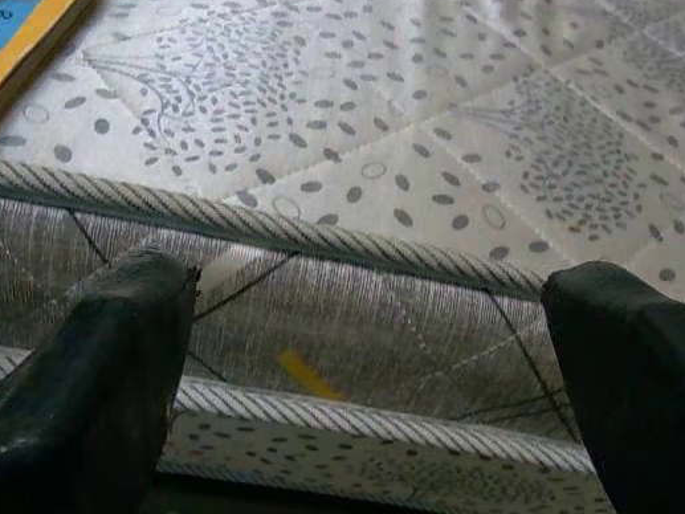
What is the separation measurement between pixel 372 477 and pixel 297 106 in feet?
0.571

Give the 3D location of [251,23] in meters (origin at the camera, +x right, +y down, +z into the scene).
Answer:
(-0.042, -0.108, 0.247)

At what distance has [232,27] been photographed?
242 mm

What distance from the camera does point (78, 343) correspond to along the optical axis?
0.204 feet

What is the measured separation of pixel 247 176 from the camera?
0.192 m

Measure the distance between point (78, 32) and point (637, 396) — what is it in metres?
0.235

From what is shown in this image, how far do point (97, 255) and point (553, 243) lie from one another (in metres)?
0.164

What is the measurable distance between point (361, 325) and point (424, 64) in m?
0.140

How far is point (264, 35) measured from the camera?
24.3 cm

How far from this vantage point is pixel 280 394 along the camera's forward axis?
20.7cm

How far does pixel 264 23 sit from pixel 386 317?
154 millimetres

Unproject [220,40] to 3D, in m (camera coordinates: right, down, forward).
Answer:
(-0.054, -0.095, 0.234)

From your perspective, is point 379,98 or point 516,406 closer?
point 516,406

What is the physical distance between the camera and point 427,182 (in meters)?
0.210

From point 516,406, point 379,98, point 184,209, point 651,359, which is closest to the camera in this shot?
point 651,359

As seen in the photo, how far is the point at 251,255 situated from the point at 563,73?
202 millimetres

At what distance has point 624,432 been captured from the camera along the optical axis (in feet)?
0.251

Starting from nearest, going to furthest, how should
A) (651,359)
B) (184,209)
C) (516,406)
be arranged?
1. (651,359)
2. (184,209)
3. (516,406)

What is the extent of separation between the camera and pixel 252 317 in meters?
0.183

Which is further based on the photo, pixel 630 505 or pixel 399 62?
pixel 399 62

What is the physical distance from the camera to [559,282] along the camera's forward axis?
0.315ft

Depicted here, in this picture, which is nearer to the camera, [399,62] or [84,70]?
[84,70]

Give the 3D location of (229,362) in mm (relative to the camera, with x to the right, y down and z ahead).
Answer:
(-41, 39, 195)
